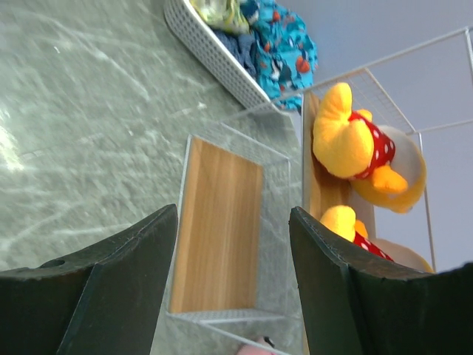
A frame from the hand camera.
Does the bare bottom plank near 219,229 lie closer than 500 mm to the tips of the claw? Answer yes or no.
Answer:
Yes.
